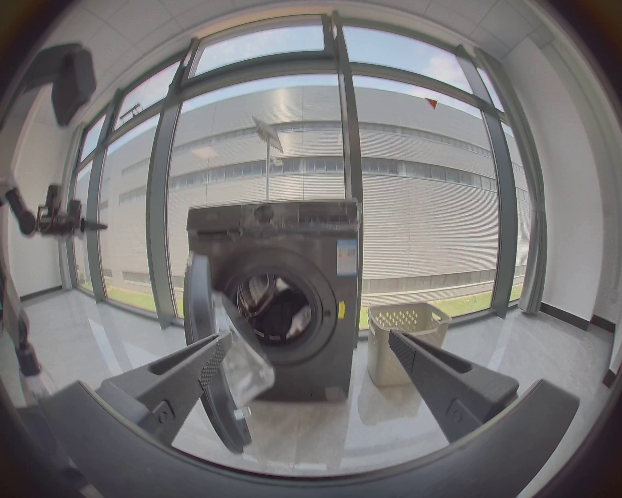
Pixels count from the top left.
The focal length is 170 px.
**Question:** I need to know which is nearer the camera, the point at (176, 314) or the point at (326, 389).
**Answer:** the point at (326, 389)

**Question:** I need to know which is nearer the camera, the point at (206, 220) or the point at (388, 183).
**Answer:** the point at (206, 220)

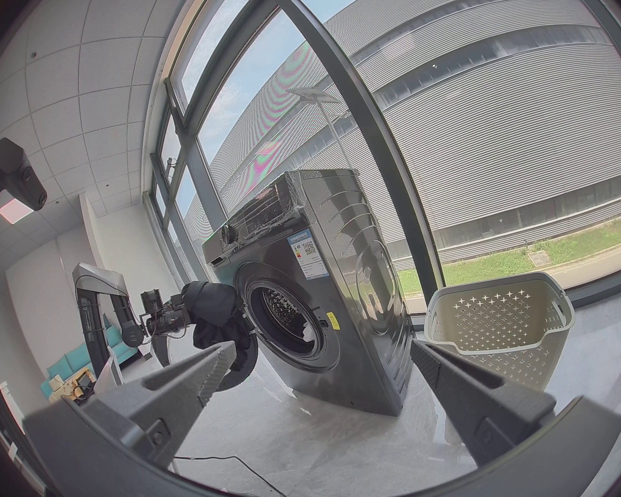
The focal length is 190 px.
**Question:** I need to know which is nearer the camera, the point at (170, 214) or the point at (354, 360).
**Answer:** the point at (354, 360)

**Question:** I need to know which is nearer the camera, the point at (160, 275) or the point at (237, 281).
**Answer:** the point at (237, 281)

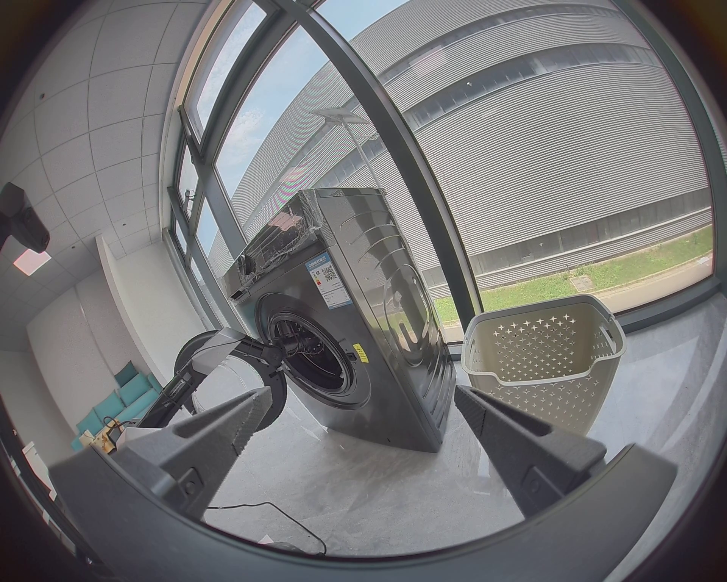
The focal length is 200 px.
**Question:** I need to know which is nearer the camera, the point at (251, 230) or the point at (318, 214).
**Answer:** the point at (318, 214)

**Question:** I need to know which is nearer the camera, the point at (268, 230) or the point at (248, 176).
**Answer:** the point at (268, 230)

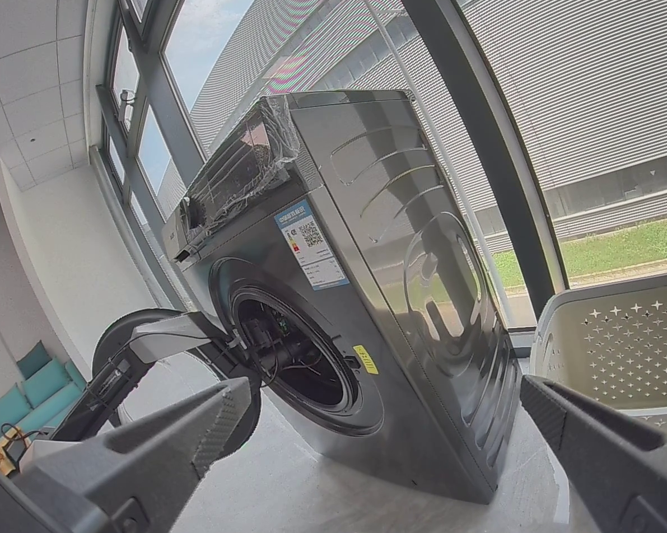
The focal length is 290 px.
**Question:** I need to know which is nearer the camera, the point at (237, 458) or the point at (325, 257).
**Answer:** the point at (325, 257)

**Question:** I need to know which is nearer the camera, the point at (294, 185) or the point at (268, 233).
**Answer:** the point at (294, 185)

